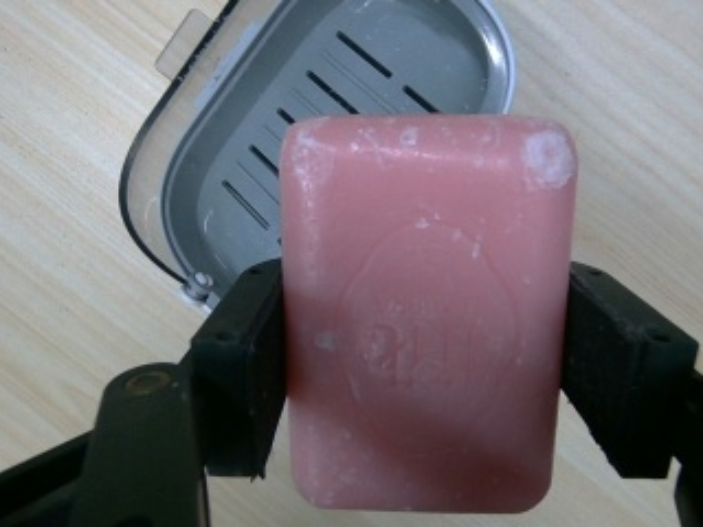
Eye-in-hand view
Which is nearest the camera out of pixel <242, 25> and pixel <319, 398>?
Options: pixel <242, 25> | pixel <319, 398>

pixel <319, 398>

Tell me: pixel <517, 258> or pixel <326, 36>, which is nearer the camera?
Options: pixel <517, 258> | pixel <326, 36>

pixel <517, 258>

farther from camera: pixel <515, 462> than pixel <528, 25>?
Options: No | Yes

No

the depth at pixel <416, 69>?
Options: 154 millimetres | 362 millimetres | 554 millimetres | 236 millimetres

154 millimetres

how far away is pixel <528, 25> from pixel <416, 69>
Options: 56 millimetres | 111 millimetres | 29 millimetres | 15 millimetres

56 millimetres

